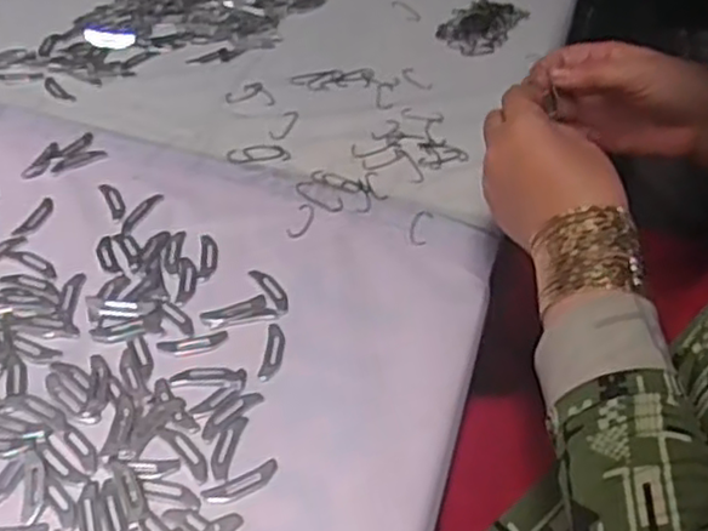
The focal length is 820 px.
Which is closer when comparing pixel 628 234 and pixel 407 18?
pixel 628 234

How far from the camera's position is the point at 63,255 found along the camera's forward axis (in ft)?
1.887

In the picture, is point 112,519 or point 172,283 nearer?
point 112,519

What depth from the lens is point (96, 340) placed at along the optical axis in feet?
1.719

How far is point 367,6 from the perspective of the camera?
32.63 inches

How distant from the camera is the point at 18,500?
0.447m

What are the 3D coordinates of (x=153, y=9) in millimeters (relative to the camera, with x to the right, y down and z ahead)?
(-195, -249, 806)

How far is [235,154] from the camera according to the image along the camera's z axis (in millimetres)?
663

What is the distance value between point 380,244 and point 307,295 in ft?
0.235

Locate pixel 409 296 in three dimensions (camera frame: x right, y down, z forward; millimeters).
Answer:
(38, 21, 559)

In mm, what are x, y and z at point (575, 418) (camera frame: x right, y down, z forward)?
(106, 74, 393)

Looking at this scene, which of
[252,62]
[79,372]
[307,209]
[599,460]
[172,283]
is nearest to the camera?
[599,460]

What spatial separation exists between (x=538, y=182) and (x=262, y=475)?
22.9 cm

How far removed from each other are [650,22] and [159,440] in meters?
0.595

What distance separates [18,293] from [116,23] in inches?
13.32

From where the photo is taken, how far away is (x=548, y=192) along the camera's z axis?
1.526 feet

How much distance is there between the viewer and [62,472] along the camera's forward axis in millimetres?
459

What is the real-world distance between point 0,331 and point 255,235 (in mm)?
179

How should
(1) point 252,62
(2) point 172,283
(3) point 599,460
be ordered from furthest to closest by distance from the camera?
(1) point 252,62 → (2) point 172,283 → (3) point 599,460

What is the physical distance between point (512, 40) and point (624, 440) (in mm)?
527

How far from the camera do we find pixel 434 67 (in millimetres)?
766

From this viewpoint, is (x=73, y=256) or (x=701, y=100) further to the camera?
(x=73, y=256)

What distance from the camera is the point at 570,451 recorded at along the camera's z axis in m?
0.386
